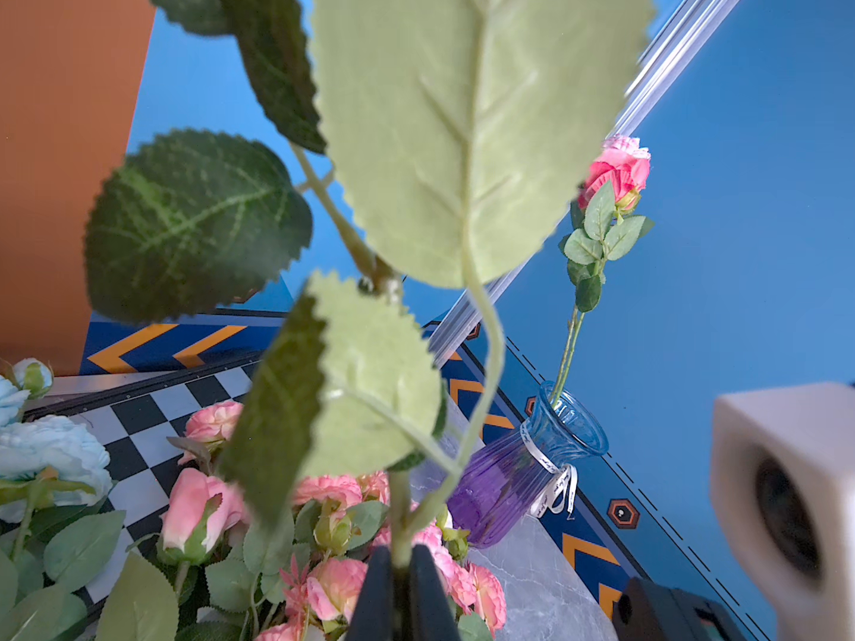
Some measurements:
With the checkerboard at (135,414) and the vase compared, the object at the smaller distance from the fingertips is the checkerboard.
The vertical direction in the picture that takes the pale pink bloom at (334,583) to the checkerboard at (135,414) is up.
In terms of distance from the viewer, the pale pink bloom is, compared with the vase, closer.
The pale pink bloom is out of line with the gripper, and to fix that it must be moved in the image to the right.
